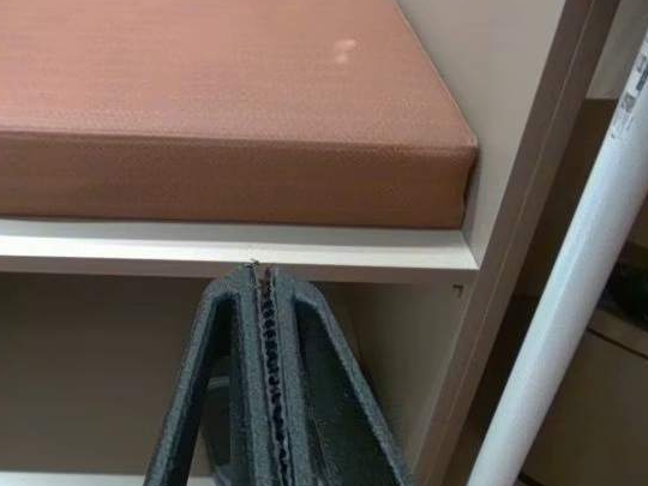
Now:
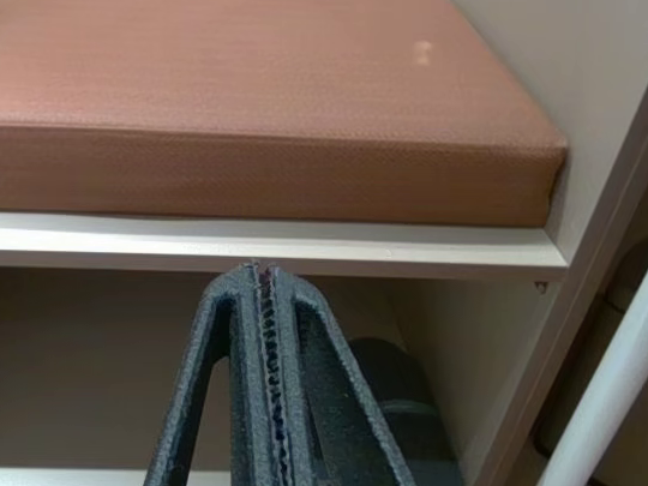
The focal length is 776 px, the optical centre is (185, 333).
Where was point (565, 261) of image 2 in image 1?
[476, 262]
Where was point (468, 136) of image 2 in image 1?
[372, 135]
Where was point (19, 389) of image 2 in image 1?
out of view
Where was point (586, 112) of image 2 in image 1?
[493, 110]
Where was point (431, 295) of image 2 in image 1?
[376, 298]
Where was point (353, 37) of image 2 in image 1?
[278, 35]
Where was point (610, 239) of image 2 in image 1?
[518, 241]
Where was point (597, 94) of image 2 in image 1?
[501, 91]
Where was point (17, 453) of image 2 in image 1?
out of view
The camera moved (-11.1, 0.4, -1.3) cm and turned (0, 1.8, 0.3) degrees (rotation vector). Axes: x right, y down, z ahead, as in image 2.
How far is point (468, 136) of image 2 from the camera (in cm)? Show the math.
Same point in image 1: (372, 135)
Lens distortion: small
Without the rotation = (372, 135) rotated by (0, -1.8, -0.3) degrees = (345, 135)
Shift in x = 345 - 468 = -123 px
Pixels from centre = 345 - 185 = 160 px
Depth = (focal length * move right - pixels from centre * move ahead) / shift = (776 * (-11.1) - 160 * (-1.3)) / (-123) = (-8613.6 - (-208)) / (-123) = -8405.6 / (-123) = 68.3 cm
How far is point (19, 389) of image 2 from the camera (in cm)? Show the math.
Same point in image 1: out of view, so can't triangulate
Depth: about 105.5 cm
